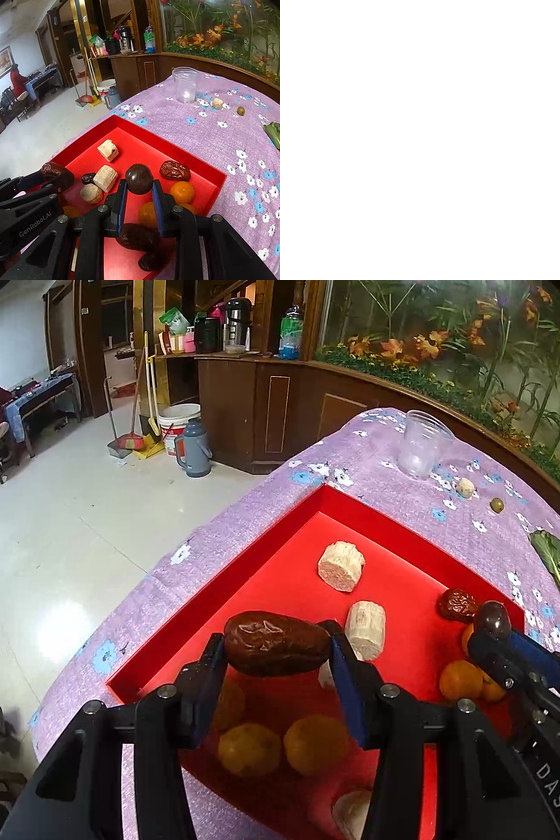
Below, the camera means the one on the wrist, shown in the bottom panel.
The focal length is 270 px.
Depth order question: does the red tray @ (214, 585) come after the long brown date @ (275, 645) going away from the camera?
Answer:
Yes.
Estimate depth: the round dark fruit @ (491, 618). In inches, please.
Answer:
4.2in.
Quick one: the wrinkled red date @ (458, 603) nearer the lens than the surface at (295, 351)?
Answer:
Yes.
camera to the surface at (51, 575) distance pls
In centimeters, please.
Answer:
102.0cm.
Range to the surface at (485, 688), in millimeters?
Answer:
133mm.
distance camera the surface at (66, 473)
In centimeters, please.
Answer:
160.3cm.
